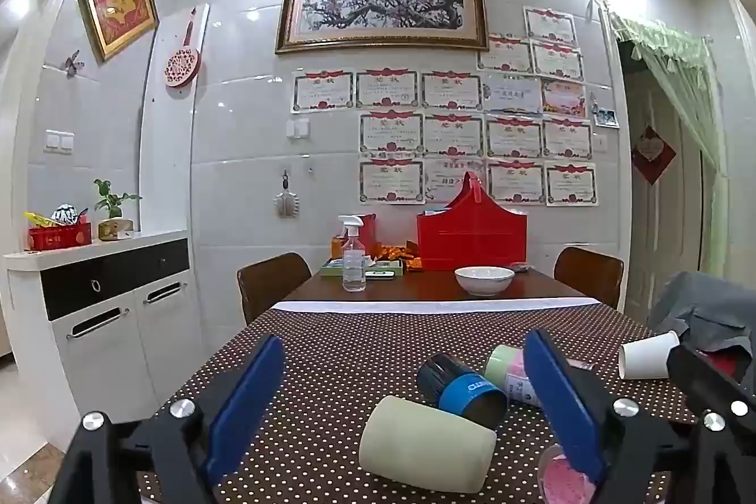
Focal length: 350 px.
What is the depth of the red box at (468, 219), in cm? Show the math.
Real size ~ 42.8 cm
Opposite edges: (417, 223), (526, 216)
Apparent size = sqrt((526 - 417)**2 + (223 - 216)**2) = 109 px
Distance = focal length * real size / apparent size = 350 * 42.8 / 109 = 137.4 cm
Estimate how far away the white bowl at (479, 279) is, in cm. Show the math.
Real size ~ 14.5 cm
Opposite edges: (458, 281), (510, 281)
Apparent size = 510 - 458 = 52 px
Distance = focal length * real size / apparent size = 350 * 14.5 / 52 = 97.6 cm
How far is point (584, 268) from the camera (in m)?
1.153
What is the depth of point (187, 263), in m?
1.470
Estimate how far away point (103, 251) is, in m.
0.883
